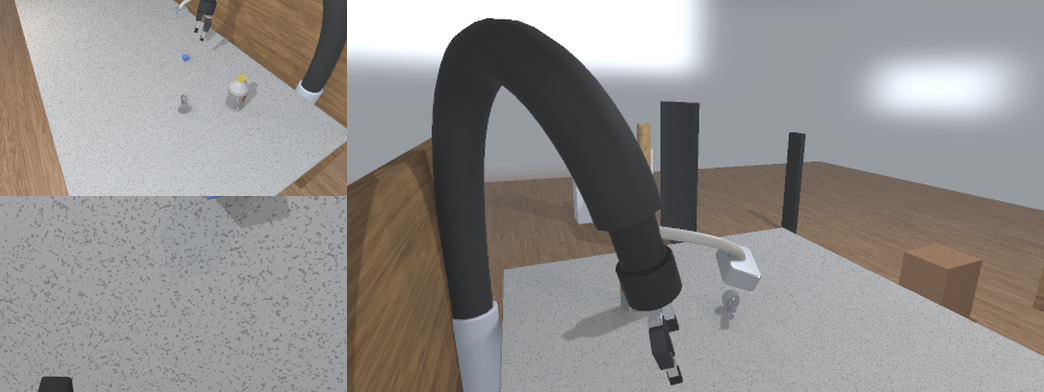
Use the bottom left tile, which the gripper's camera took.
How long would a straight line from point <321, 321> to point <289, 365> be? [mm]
30 mm
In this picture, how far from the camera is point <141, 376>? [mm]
261 mm
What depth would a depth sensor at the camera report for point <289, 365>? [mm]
248 mm
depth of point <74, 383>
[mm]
268 mm
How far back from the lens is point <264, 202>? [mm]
220 mm
